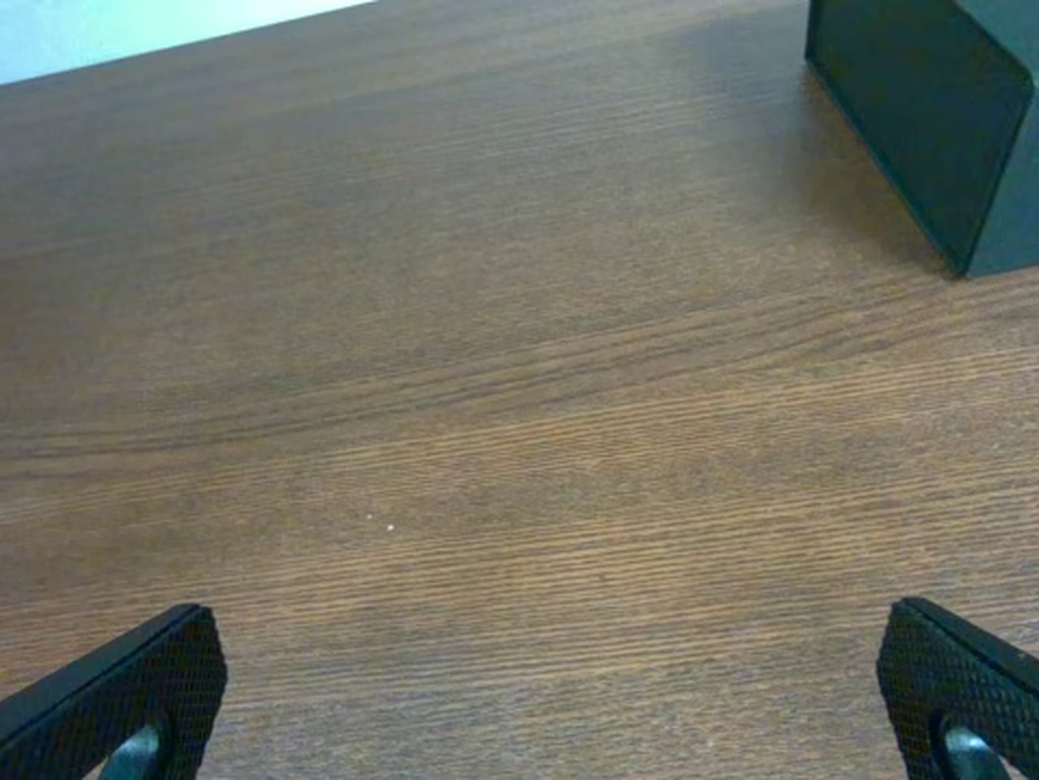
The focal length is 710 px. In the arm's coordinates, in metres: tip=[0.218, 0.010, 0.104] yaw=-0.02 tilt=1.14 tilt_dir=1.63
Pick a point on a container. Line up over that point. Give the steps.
Container: pixel (1033, 109)
Spot straight below the gripper: below the image
Error right in the image ≈ 0.143 m
Error up in the image ≈ 0.169 m
Image right, in the arm's axes = (cos(yaw), sin(yaw)) = (cos(-0.02), sin(-0.02)) = (1.000, -0.020)
Image up, in the arm's axes = (-sin(yaw), cos(yaw)) = (0.020, 1.000)
Move = error right × image right + error up × image up = 0.143 × (1.000, -0.020) + 0.169 × (0.020, 1.000) = (0.146, 0.166) m
New position = tip + move = (0.218, 0.010) + (0.146, 0.166) = (0.364, 0.176) m
Distance to move = √(0.146² + 0.166²) = 0.221 m
Lined up already (within 0.02 m)? 0.221 ≥ 0.02, so no
